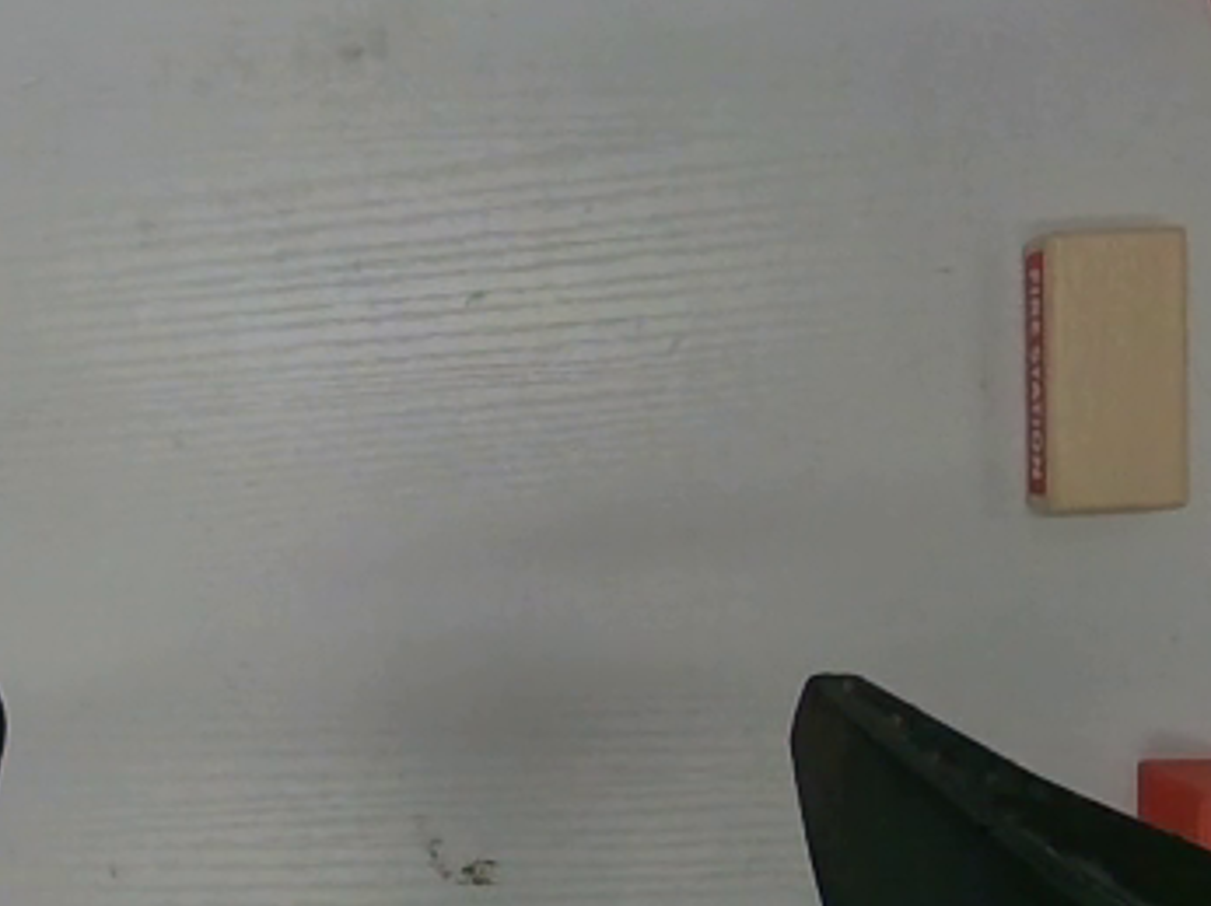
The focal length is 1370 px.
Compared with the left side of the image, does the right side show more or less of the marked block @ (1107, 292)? More
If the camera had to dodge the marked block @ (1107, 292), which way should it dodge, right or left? Left
